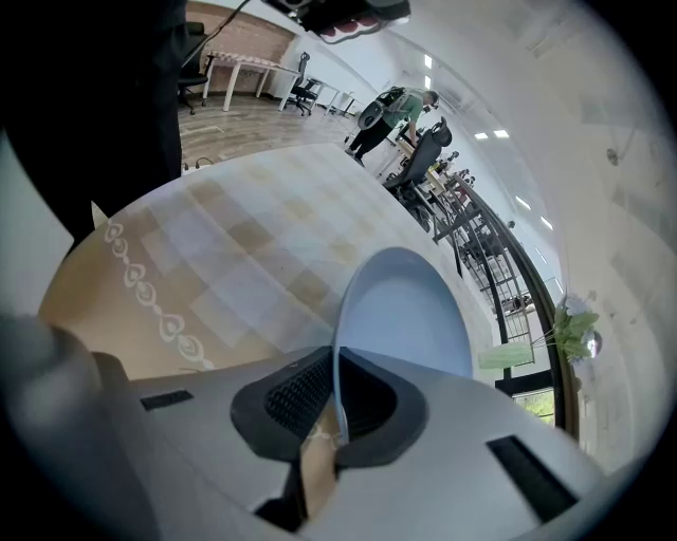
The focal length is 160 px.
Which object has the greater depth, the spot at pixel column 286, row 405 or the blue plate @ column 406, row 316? The blue plate @ column 406, row 316 is the more distant one.
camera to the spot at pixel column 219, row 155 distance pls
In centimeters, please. It's roughly 101.9 cm from the lens.
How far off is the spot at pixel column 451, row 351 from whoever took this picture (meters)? It's 0.180 m away.
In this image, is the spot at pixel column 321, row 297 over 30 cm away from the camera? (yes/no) no
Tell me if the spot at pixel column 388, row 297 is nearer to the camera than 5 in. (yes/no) no
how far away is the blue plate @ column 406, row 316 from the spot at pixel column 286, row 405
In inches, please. 6.5 in or so.
